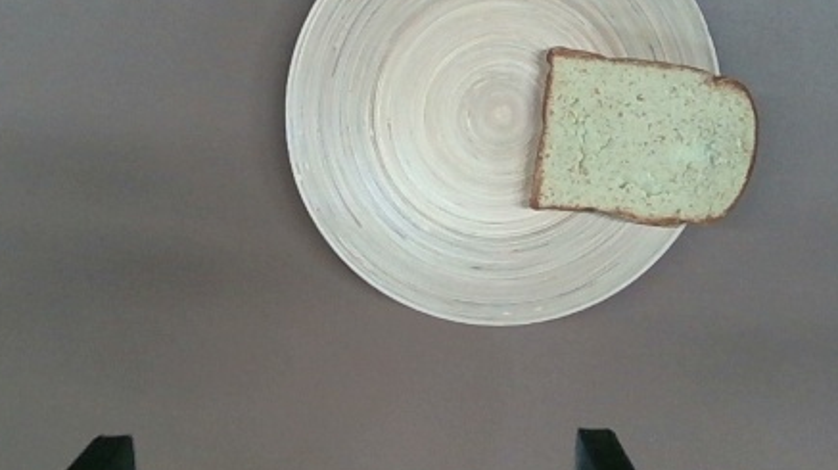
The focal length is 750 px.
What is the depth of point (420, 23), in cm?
52.9
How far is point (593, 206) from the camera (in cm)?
52.3
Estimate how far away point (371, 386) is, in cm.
58.9
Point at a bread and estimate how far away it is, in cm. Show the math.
Position in the image: (645, 142)
Endpoints: (542, 127), (751, 157)
Size in the image = √((751 - 542)² + (157 - 127)²) = 211 px
Physical size ≈ 13.9 cm
Depth = focal length · physical size / size in the image = 750 · 13.9 / 211 = 49.4 cm
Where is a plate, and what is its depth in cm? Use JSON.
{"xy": [415, 81], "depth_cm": 54.0}
